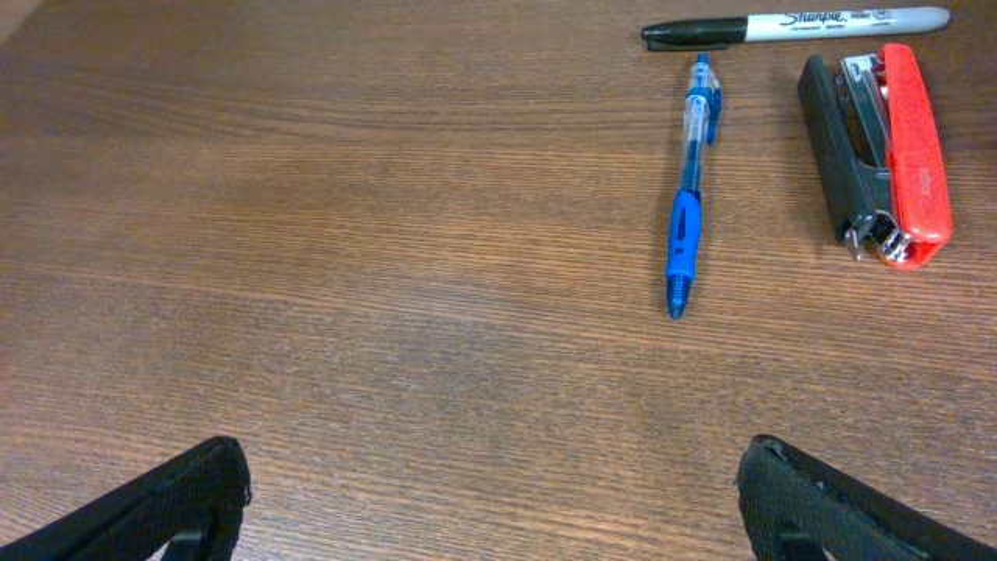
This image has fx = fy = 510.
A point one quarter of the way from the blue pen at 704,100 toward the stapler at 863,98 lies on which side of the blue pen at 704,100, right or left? Right.
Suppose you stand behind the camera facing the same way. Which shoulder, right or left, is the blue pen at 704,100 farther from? Left.
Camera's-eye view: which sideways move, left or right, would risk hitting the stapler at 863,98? Right.
